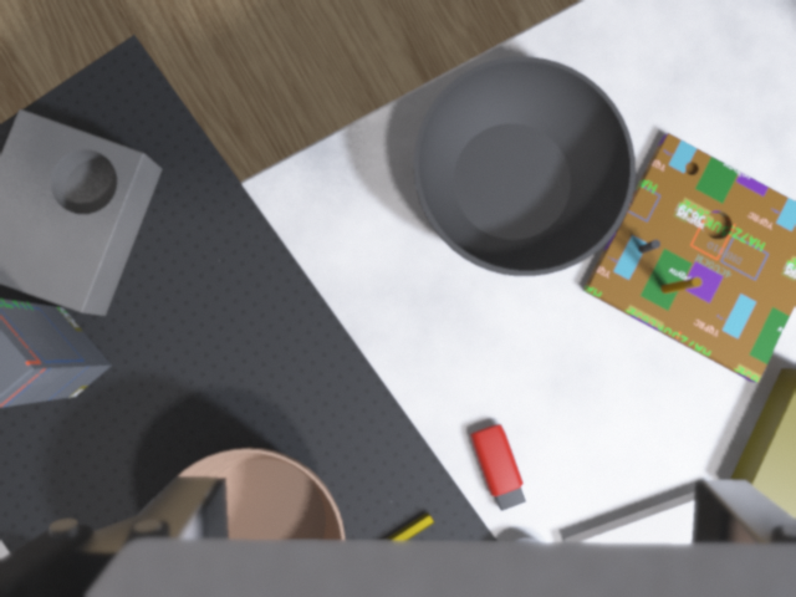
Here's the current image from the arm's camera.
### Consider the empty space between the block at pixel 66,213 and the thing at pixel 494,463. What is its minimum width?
232 mm.

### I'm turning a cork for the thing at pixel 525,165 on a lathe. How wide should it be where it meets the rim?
120 mm.

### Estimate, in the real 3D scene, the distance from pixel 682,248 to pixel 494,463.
175 mm.

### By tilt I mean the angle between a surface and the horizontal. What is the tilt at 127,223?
90°.

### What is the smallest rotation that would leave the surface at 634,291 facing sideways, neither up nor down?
90°.

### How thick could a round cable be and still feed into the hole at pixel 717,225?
18 mm.

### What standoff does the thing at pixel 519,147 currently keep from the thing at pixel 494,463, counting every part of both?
91 mm.

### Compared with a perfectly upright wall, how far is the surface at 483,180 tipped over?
90°.

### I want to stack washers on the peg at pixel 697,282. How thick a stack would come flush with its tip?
45 mm.

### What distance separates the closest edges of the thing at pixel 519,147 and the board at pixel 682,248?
20 mm.

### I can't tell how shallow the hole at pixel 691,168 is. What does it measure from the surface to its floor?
5 mm.

